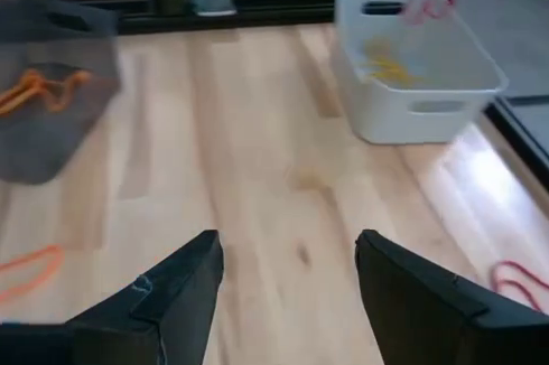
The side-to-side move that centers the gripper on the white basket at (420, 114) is 0.153 meters to the right.
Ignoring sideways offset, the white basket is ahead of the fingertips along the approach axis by 0.276 meters.
